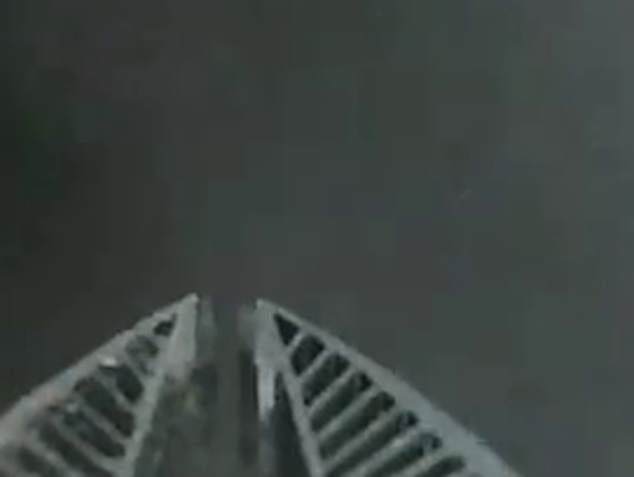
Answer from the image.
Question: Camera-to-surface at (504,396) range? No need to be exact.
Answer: 27 cm

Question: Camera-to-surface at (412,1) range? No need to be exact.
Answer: 30 cm

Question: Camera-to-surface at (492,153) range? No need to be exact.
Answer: 29 cm

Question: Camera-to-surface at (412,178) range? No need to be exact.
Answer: 28 cm

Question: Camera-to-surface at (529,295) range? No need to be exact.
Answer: 29 cm

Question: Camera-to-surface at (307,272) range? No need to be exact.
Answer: 26 cm

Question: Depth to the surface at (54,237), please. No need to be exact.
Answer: 24 cm

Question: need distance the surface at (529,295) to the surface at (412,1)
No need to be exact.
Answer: 9 cm

